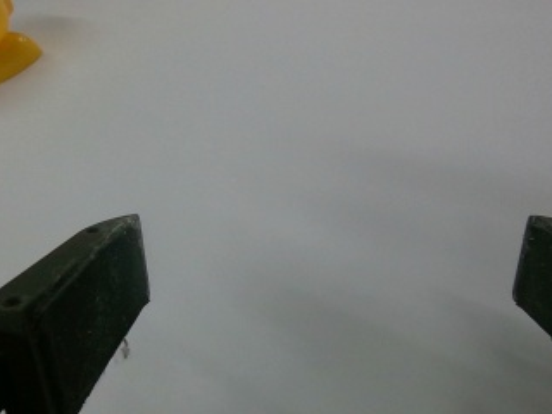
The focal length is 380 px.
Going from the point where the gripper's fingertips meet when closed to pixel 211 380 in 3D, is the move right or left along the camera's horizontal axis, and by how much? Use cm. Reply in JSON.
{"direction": "left", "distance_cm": 3.6}

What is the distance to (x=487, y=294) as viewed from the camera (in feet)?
0.35

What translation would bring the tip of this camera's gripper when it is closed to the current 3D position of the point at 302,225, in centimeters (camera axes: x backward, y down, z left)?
(-2.7, 0.0, 0.6)

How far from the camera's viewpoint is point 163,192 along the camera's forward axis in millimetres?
170

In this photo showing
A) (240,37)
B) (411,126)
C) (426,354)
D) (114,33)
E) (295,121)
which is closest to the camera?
(426,354)

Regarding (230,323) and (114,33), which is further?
(114,33)

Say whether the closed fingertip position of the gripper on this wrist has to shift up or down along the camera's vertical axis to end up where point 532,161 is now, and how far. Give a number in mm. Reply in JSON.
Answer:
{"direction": "up", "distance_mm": 23}

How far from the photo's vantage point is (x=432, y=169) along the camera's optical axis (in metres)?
0.14

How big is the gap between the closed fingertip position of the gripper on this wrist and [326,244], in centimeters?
2.1

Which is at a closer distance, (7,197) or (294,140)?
(294,140)

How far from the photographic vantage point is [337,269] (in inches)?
4.91

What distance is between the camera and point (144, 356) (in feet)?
0.41

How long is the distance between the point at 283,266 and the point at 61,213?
0.380 ft

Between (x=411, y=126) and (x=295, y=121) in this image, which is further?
(x=295, y=121)

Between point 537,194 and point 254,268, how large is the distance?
9.9 centimetres

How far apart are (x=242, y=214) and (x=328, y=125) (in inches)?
2.22

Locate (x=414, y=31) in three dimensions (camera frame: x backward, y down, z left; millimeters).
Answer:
(-188, -90, -72)

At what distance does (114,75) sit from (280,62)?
11.4 centimetres

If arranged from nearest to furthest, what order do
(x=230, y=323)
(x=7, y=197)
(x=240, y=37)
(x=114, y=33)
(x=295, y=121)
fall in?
(x=230, y=323) < (x=295, y=121) < (x=7, y=197) < (x=240, y=37) < (x=114, y=33)

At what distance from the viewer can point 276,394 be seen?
108 millimetres

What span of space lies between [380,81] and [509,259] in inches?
3.96

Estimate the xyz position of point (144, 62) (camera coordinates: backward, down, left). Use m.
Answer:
(-0.246, -0.093, 0.084)

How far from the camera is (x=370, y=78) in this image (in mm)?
176

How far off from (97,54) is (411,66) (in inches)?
8.56

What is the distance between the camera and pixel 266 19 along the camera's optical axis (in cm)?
23.6

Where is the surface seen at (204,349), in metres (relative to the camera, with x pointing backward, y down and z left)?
(-0.122, 0.046, 0.023)

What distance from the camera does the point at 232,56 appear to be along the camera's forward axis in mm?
222
